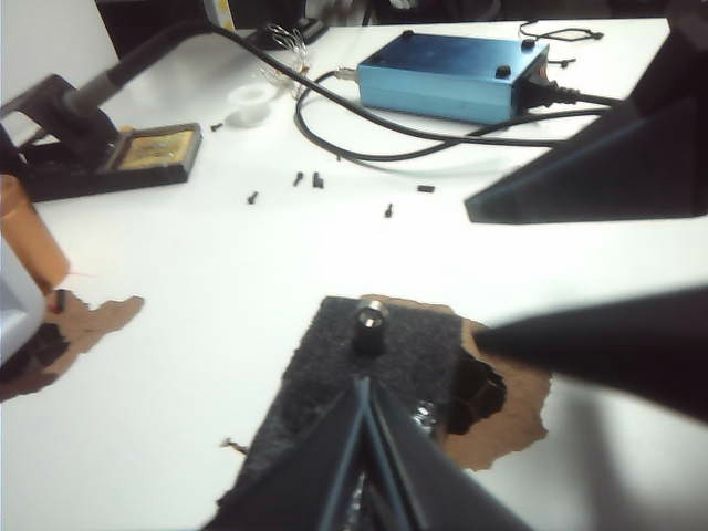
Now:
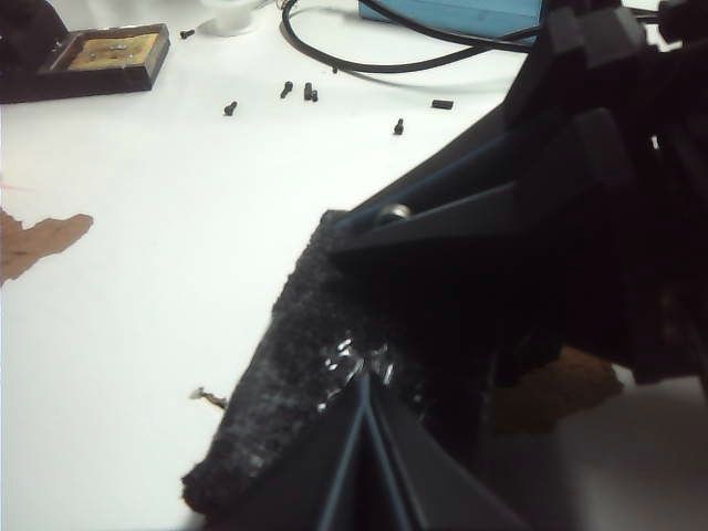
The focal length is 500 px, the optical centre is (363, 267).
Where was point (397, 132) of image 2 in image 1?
[387, 215]
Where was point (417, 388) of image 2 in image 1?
hidden
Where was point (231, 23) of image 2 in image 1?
[252, 117]
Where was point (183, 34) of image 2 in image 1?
[213, 128]
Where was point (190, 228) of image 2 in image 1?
[219, 306]
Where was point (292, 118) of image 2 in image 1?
[302, 205]
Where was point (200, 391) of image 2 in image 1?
[227, 440]
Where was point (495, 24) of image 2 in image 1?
[475, 111]
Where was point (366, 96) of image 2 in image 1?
[363, 182]
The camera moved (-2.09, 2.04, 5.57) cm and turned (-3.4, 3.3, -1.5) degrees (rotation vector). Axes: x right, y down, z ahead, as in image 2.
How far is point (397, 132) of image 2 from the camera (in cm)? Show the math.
In image 1: (387, 215)
Lens distortion: small
Without the rotation = (387, 215) rotated by (3.4, -3.3, 1.5) degrees = (360, 185)
Disparity in y = 185 - 132 = 53 px
Pixels from centre = 185 - 267 = -82 px
Depth = (focal length · move down - pixels from centre · move ahead) / disparity = (500 · 2.04 - (-82) · 5.57) / 53 = (1020 - (-456.74)) / 53 = 1476.74 / 53 = 27.9 cm
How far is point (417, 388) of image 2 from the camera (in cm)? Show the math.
In image 1: hidden, so can't triangulate
Depth by eye ≈ 12.2 cm
